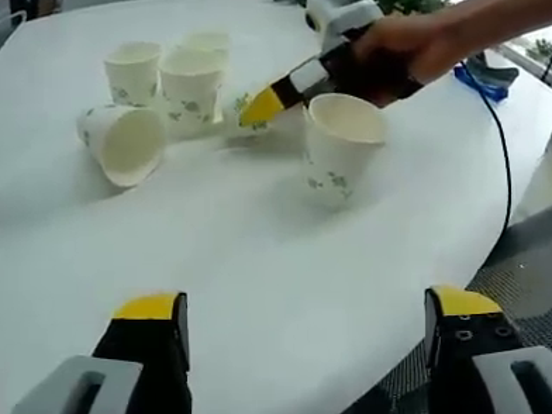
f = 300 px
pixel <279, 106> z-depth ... 0.271 meters
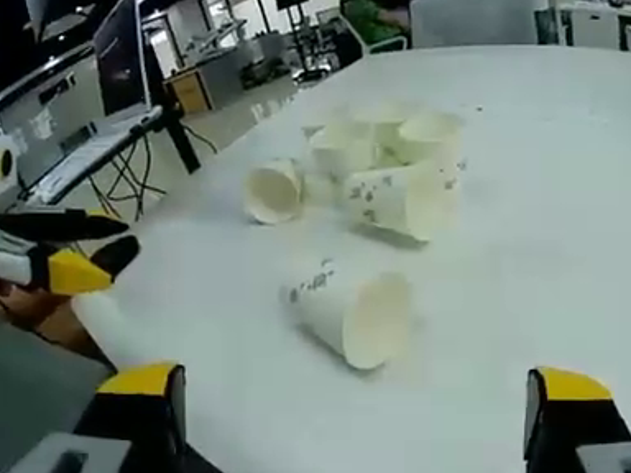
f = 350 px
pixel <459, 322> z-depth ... 0.242 meters
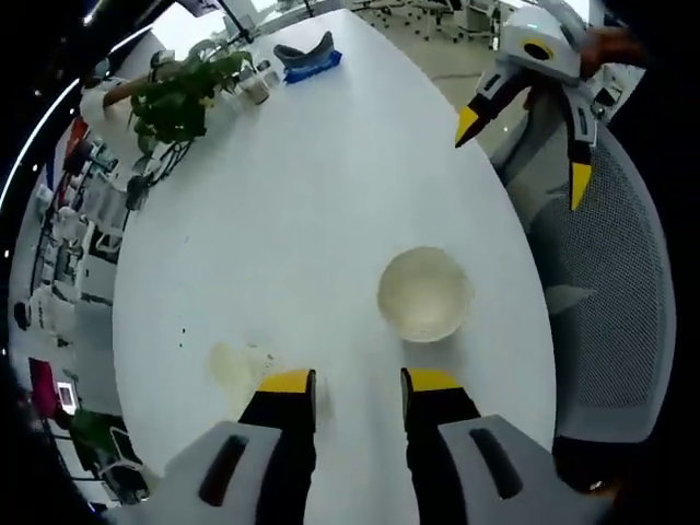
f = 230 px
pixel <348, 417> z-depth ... 0.238 meters
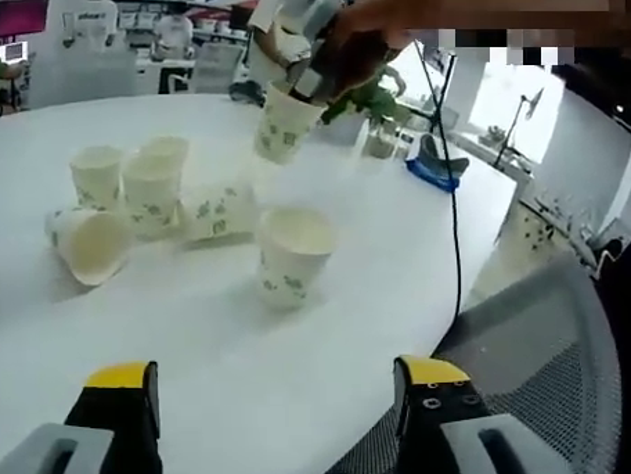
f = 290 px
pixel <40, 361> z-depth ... 0.141 meters
